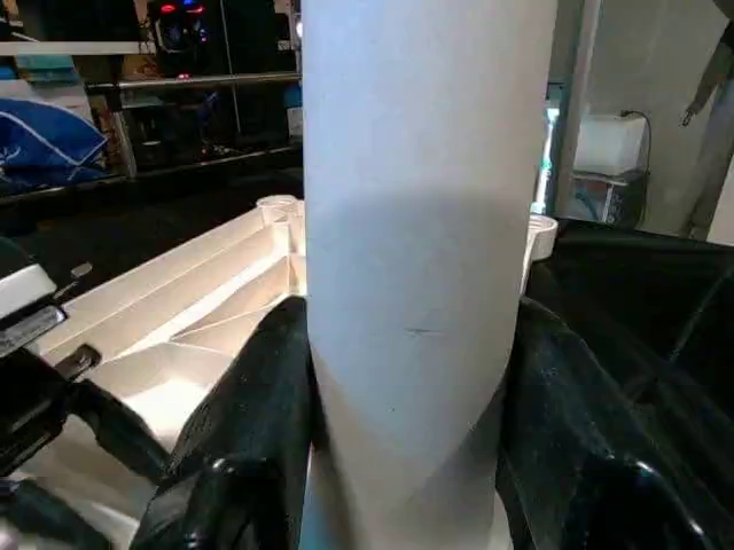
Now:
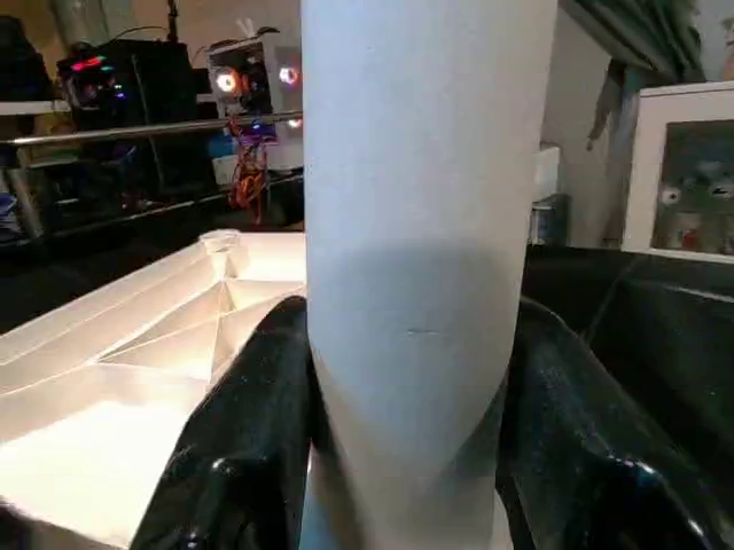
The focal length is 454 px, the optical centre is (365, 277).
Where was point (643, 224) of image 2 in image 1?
out of view
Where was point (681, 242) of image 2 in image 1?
out of view
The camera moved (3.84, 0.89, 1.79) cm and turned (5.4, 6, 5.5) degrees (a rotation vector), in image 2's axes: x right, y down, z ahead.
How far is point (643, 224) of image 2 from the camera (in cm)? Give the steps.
Same point in image 1: out of view, so can't triangulate
Depth ≈ 107.5 cm
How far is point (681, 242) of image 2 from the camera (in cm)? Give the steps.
Same point in image 1: out of view, so can't triangulate
Depth ≈ 106.0 cm
